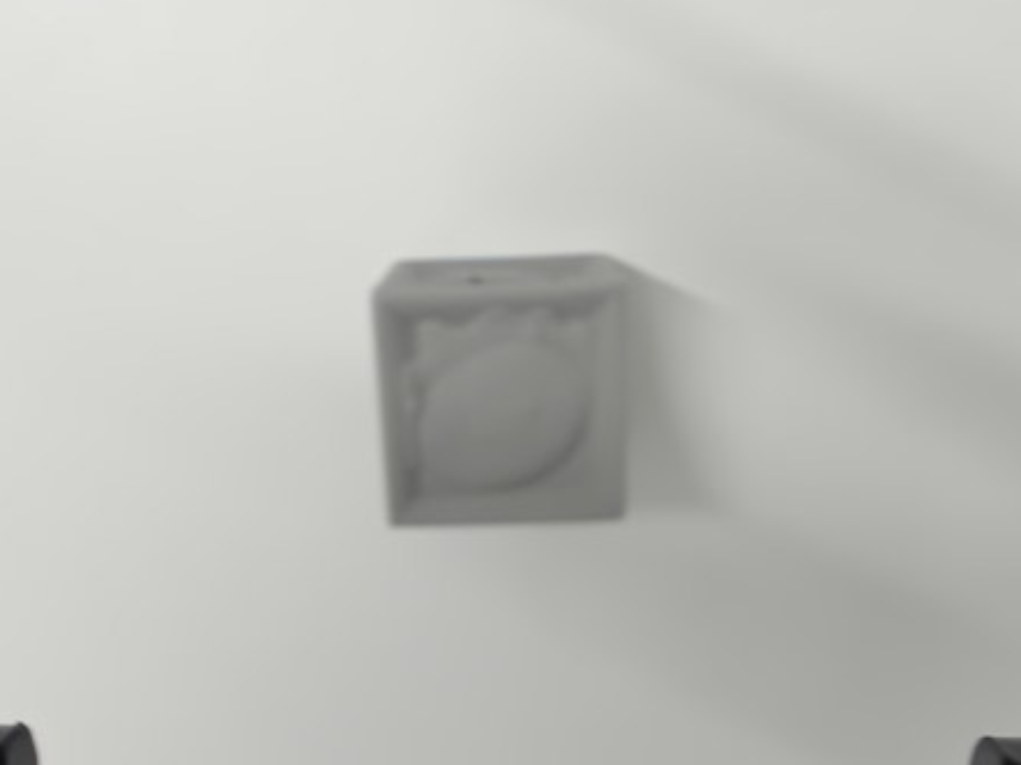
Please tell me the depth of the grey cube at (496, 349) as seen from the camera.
245 millimetres or so.
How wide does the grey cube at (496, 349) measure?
I'd estimate 51 millimetres.
